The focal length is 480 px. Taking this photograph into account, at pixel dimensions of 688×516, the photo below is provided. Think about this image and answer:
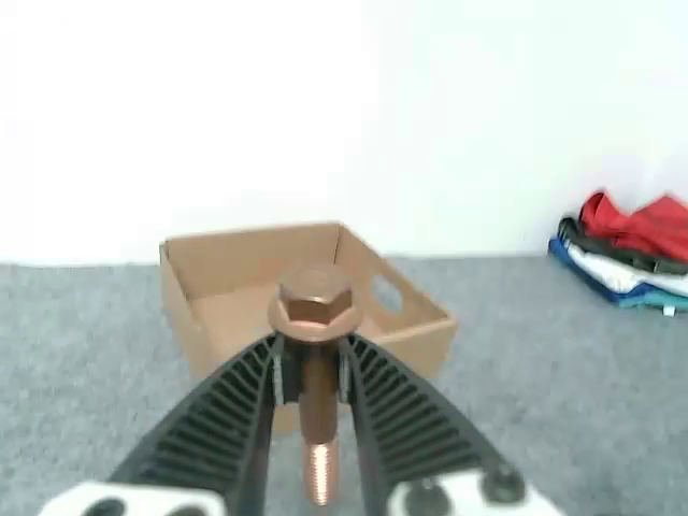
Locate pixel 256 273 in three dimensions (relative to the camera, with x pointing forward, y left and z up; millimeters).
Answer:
(496, 87, -15)

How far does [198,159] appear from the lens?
48.0 centimetres

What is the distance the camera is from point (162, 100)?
442 mm

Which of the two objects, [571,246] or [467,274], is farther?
[571,246]

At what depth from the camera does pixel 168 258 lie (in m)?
0.435

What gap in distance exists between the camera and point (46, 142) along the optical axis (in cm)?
42.5

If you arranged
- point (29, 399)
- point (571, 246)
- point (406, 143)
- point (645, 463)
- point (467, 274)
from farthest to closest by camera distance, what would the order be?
point (571, 246)
point (467, 274)
point (406, 143)
point (645, 463)
point (29, 399)

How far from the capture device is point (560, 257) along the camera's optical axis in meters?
0.703

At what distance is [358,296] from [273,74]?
237 millimetres

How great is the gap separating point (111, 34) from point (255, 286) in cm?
25.7

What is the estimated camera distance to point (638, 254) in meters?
0.612

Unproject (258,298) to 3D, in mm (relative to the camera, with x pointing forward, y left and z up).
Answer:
(486, 83, -40)

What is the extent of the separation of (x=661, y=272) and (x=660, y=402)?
20.4 centimetres

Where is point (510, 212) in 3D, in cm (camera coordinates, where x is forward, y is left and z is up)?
(66.4, -23.0, 6.3)

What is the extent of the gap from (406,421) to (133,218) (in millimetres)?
455

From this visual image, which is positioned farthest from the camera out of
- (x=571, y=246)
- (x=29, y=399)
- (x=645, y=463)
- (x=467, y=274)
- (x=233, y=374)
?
(x=571, y=246)

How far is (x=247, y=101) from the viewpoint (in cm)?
46.9

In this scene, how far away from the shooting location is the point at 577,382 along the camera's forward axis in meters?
0.467

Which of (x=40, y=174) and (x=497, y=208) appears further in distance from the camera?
(x=497, y=208)

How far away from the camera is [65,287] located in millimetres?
450

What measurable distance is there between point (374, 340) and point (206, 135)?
0.869 ft

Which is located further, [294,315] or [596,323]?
[596,323]

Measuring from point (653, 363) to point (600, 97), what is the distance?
13.01 inches
